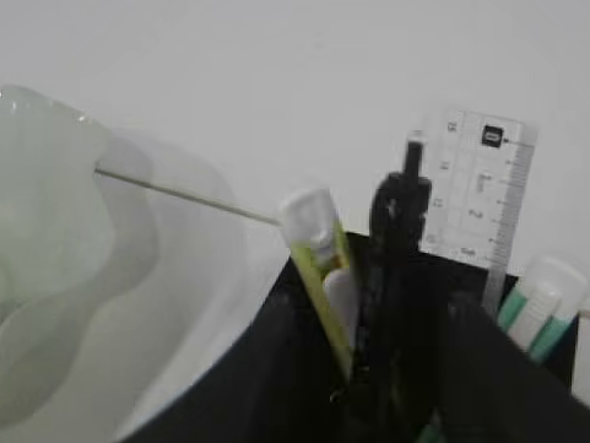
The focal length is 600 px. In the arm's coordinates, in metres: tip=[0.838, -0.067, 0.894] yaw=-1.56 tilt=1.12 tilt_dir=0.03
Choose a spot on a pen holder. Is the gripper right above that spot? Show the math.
Pen holder: pixel (344, 404)
Where the gripper would land: (372, 399)
Error right in the image ≈ -0.008 m
Error up in the image ≈ 0.001 m
Image right, in the arm's axes = (cos(yaw), sin(yaw)) = (cos(-1.56), sin(-1.56)) = (0.011, -1.000)
Image up, in the arm's axes = (-sin(yaw), cos(yaw)) = (1.000, 0.011)
Move = error right · image right + error up · image up = -0.008 · (0.011, -1.000) + 0.001 · (1.000, 0.011) = (0.001, 0.008) m
Goal = tip + move = (0.838, -0.067) + (0.001, 0.008) = (0.839, -0.059) m
Distance to move = √(0.001² + 0.008²) = 0.008 m
Lined up (within 0.02 m)? 0.008 < 0.02, so yes
